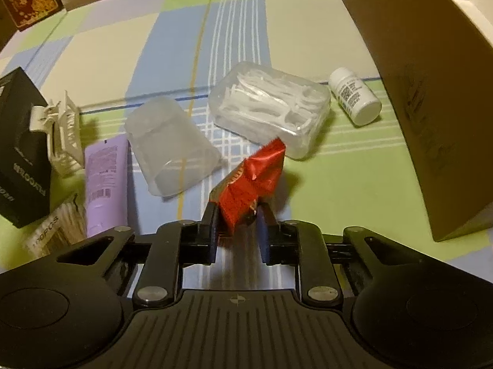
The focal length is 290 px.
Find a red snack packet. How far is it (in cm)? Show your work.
Position in the image: (251, 182)
Endpoints: (237, 168), (265, 197)
Apparent size = √((265 - 237)² + (197 - 168)²) = 40 px
True size ≈ 2.0 cm
Depth = focal length · true size / apparent size = 290 · 2.0 / 40 = 14.5 cm
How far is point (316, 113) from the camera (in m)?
0.206
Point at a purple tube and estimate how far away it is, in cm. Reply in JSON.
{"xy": [105, 178], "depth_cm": 19.8}
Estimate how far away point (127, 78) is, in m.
0.292
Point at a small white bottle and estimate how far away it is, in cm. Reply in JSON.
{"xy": [355, 97], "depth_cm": 20.8}
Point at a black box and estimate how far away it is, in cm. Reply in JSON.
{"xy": [9, 150], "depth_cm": 17.6}
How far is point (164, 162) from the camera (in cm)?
22.2
